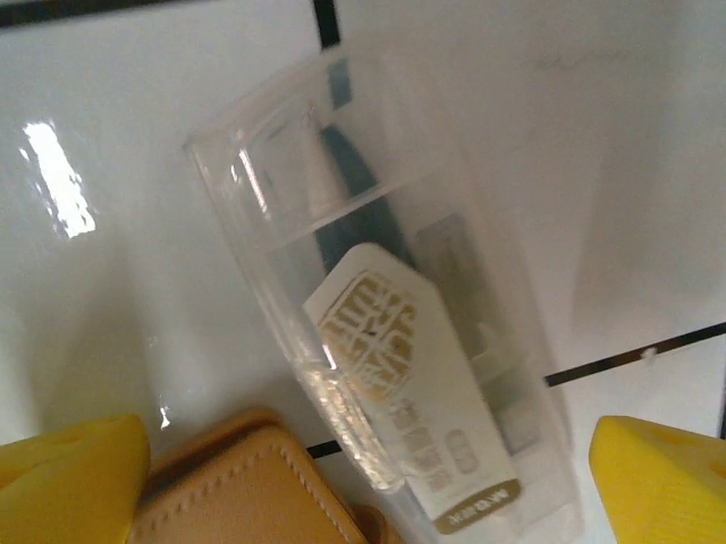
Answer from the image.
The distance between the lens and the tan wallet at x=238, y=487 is 91 millimetres.
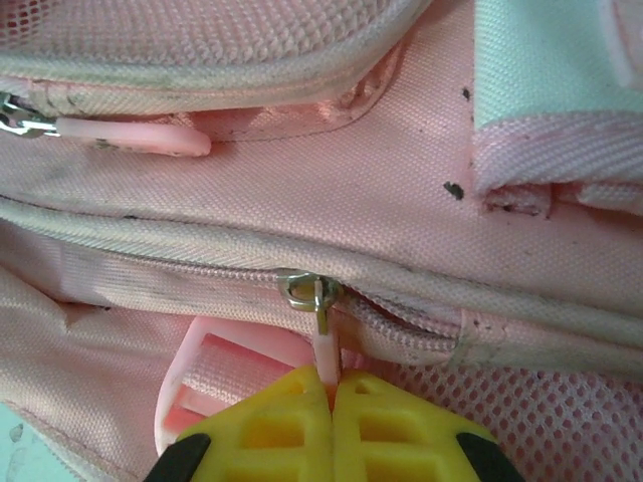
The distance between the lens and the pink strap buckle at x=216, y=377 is 86 millimetres.
